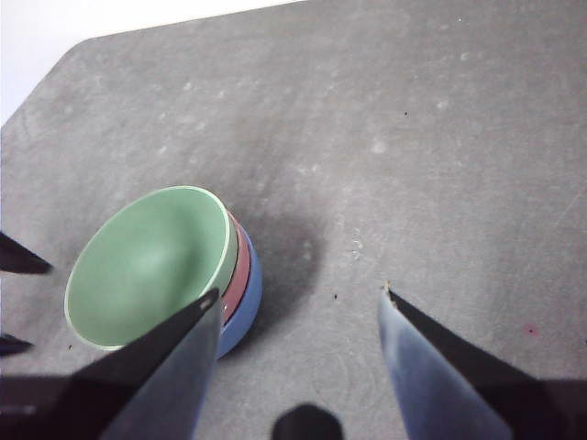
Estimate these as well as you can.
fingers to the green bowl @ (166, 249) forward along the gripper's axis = 27.1 cm
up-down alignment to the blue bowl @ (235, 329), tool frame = down by 13.7 cm
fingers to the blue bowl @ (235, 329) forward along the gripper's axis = 17.1 cm
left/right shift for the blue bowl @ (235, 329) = left by 5.4 cm
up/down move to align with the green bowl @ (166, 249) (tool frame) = down by 11.1 cm
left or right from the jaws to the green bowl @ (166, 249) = left
